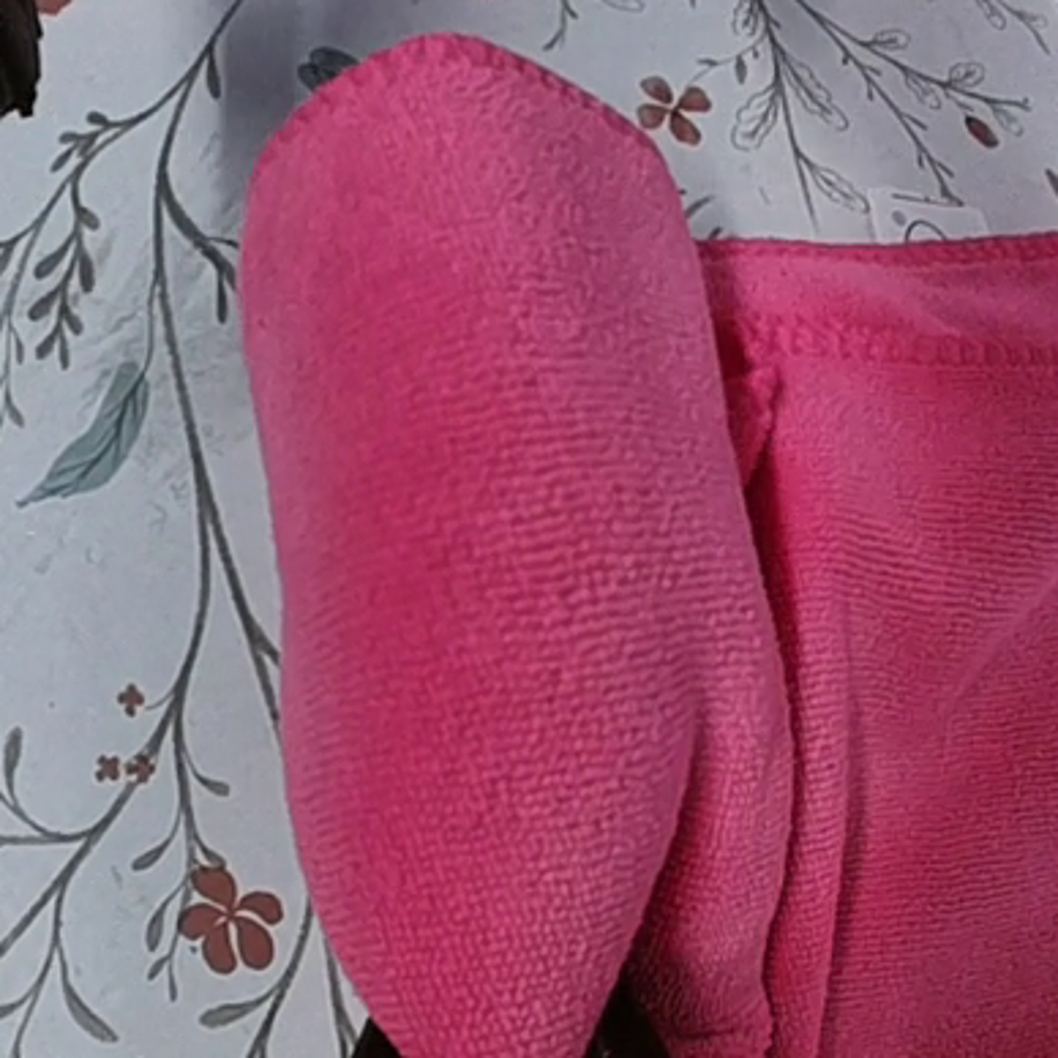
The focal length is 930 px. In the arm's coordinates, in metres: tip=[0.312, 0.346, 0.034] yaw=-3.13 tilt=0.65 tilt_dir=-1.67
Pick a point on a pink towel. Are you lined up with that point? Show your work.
Pink towel: pixel (751, 620)
Spot straight below the gripper: (509, 993)
Gap right in the picture ≈ 0.021 m
Gap up in the picture ≈ 0.039 m
Picture right, in the arm's axes = (cos(yaw), sin(yaw)) = (cos(-3.13), sin(-3.13)) = (-1.000, -0.012)
Picture up, in the arm's axes = (-sin(yaw), cos(yaw)) = (0.012, -1.000)
Move = gap right × picture right + gap up × picture up = 0.021 × (-1.000, -0.012) + 0.039 × (0.012, -1.000) = (-0.021, -0.039) m
New position = tip + move = (0.312, 0.346) + (-0.021, -0.039) = (0.291, 0.307) m
Distance to move = √((-0.021)² + (-0.039)²) = 0.044 m
Lined up (within 0.02 m)? 0.044 ≥ 0.02, so no
